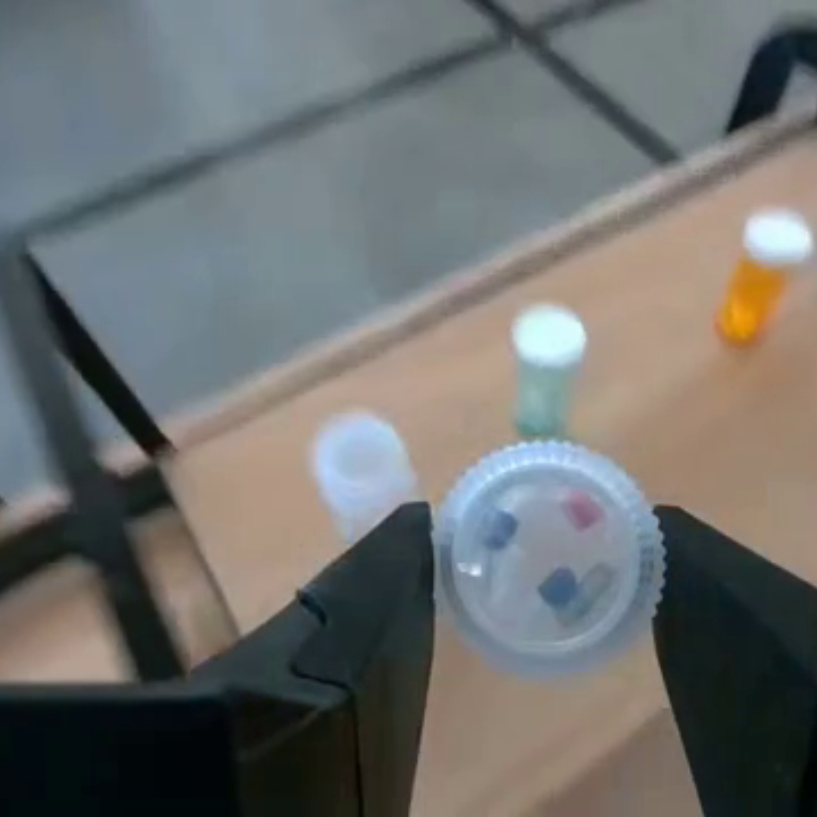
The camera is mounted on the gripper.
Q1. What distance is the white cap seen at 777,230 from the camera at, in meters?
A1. about 0.303 m

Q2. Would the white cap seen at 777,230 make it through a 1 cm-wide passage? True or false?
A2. false

